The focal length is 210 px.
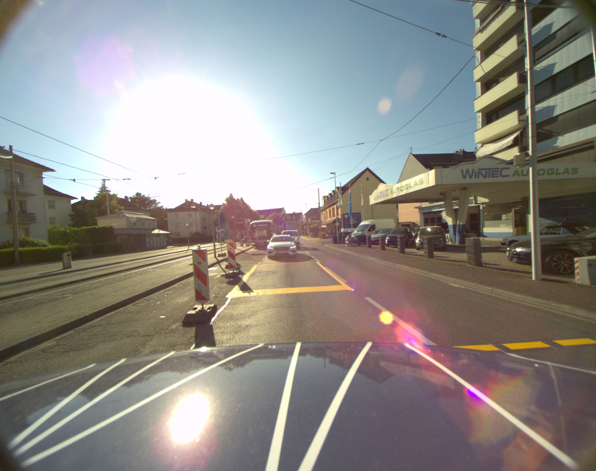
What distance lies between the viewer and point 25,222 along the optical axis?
21263mm

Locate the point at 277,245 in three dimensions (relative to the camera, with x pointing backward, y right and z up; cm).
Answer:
(-1303, -135, -47)

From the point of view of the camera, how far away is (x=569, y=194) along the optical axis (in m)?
13.0

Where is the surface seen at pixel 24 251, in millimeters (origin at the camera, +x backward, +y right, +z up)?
(-18131, -23841, -1205)

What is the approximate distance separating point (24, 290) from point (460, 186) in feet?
73.1

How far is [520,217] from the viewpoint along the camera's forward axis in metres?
18.9

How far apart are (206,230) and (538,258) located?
7705cm

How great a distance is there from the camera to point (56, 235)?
2729 cm

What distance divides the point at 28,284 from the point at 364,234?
22415mm

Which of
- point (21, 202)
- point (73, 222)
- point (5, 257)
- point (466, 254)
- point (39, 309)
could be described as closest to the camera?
point (39, 309)

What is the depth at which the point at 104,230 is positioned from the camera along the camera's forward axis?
2779 cm

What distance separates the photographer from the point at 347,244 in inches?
772

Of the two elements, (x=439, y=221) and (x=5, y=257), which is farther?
(x=439, y=221)

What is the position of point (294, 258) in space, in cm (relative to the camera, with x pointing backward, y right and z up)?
(-1226, -26, -121)

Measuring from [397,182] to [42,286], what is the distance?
57.8 metres

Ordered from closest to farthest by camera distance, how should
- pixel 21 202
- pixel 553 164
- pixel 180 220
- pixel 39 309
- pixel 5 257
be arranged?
1. pixel 39 309
2. pixel 553 164
3. pixel 5 257
4. pixel 21 202
5. pixel 180 220

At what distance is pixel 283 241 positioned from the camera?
52.8 feet

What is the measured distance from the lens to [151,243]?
35743 millimetres

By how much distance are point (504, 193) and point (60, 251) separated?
40.2m

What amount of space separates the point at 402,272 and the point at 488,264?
346 centimetres

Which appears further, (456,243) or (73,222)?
(73,222)

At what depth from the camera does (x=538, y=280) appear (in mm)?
5209

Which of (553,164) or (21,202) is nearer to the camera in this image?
(553,164)
